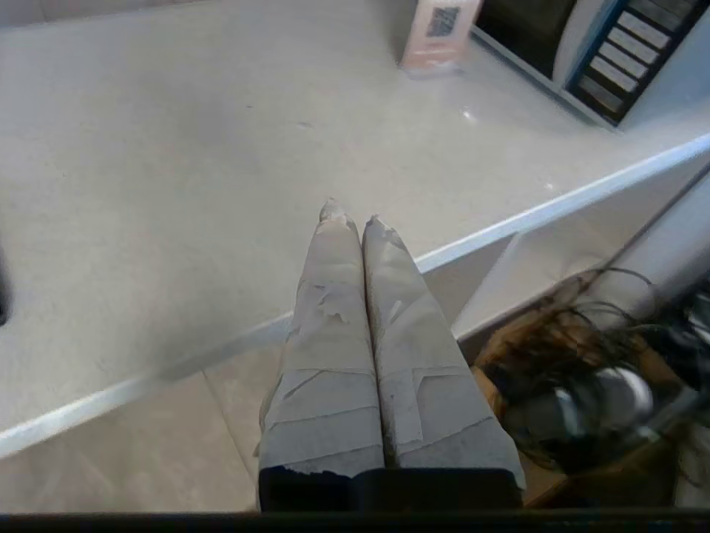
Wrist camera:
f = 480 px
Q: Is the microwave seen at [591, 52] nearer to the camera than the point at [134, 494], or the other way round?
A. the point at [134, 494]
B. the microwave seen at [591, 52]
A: B
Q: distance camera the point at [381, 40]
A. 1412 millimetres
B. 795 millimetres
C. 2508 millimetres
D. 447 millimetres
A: B
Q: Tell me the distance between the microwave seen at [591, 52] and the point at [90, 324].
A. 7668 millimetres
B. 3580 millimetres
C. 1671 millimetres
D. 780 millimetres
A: D
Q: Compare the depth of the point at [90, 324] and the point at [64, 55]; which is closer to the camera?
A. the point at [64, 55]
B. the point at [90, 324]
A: B
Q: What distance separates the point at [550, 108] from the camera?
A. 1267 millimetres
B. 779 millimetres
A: B
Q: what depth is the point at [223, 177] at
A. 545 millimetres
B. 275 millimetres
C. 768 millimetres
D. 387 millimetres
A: A
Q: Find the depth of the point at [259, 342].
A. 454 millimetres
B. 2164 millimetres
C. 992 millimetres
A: A
